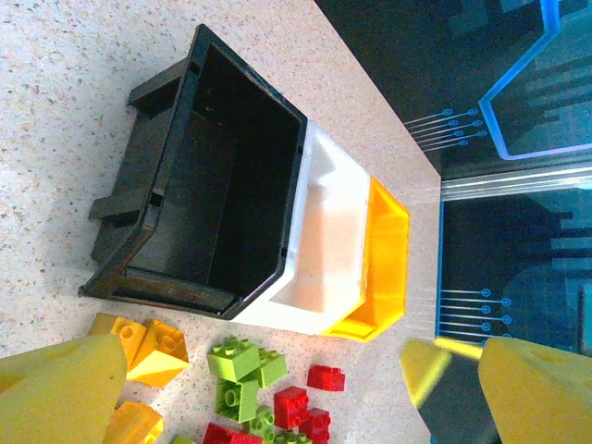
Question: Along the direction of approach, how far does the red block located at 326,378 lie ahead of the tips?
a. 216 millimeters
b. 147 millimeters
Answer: a

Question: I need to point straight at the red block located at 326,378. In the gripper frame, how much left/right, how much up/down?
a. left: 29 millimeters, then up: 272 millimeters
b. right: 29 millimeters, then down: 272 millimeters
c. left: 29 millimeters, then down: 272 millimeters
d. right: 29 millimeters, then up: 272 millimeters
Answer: b

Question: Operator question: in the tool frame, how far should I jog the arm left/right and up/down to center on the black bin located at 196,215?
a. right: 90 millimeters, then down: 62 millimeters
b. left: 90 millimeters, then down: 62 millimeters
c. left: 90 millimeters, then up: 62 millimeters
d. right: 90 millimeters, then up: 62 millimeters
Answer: b

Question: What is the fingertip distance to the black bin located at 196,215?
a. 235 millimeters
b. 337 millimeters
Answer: a

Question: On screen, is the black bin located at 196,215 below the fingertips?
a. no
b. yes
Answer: a

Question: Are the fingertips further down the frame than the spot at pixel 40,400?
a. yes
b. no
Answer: b

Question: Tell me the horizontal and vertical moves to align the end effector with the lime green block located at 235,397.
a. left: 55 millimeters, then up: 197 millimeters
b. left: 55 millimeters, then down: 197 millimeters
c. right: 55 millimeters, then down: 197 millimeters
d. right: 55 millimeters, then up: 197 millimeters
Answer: b

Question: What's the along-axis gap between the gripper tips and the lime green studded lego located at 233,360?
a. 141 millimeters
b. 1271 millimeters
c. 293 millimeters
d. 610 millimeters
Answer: a

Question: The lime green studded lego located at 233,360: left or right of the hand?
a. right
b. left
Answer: b

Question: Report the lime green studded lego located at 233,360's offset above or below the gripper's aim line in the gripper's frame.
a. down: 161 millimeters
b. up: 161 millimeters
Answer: a

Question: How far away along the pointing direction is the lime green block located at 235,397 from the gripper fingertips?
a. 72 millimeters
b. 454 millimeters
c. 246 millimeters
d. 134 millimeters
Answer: d

